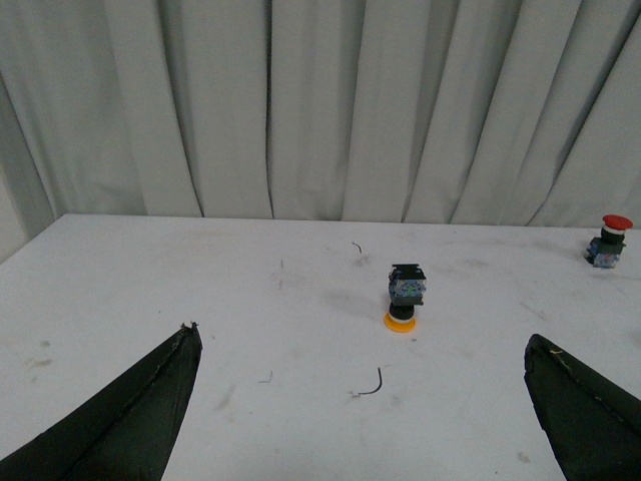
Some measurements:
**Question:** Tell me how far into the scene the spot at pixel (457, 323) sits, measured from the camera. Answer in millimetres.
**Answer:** 494 mm.

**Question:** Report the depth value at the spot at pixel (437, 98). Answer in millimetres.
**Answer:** 566 mm.

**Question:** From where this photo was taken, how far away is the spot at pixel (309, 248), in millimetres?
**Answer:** 630 mm.

